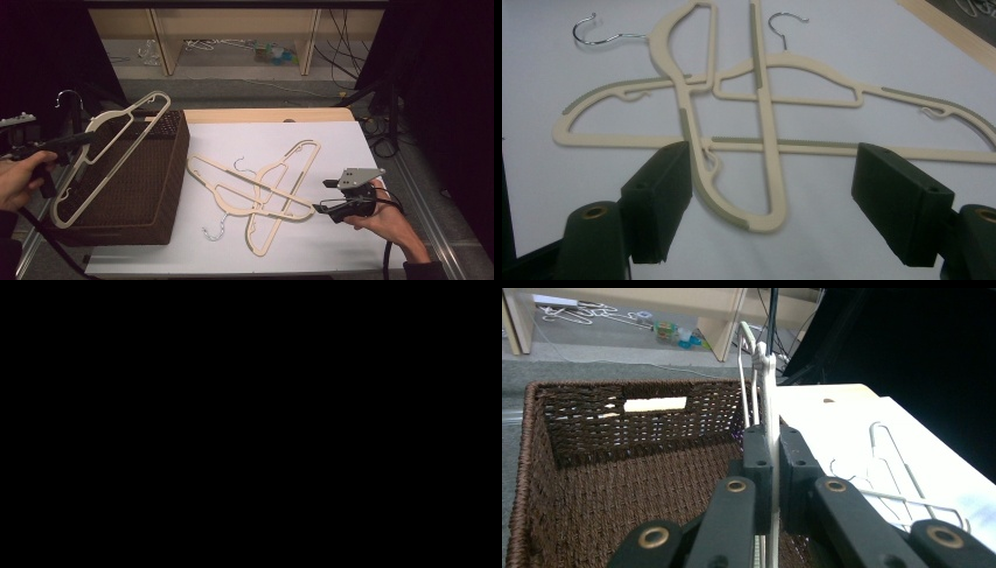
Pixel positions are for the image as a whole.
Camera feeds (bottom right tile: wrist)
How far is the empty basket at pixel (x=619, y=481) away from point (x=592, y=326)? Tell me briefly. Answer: Roughly 72.9 inches.
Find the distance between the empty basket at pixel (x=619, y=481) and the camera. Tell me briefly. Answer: Approximately 12.6 inches.
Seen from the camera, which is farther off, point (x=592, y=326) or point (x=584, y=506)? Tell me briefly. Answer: Point (x=592, y=326), it's more distant.
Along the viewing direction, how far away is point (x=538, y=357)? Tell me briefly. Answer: It's 53.6 inches away.
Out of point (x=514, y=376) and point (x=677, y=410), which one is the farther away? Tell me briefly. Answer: That's point (x=514, y=376).
